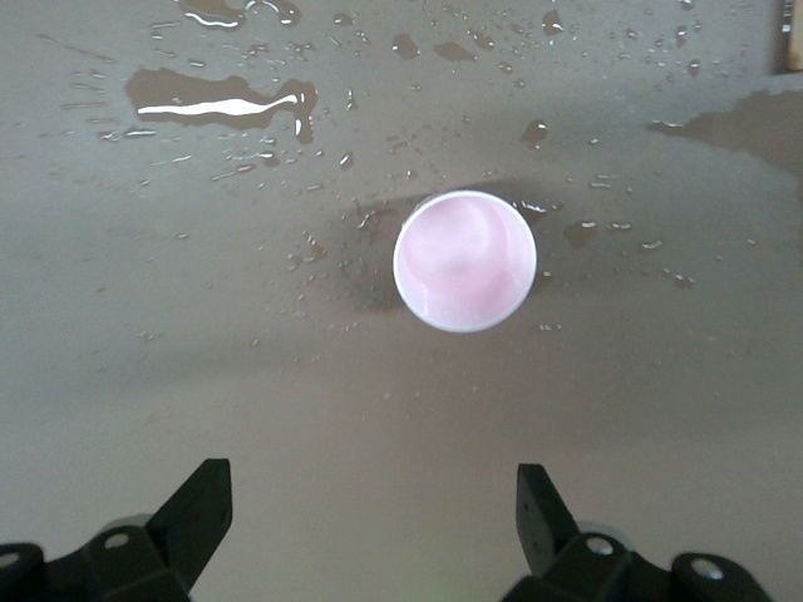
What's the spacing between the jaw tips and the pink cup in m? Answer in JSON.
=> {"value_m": 0.189}
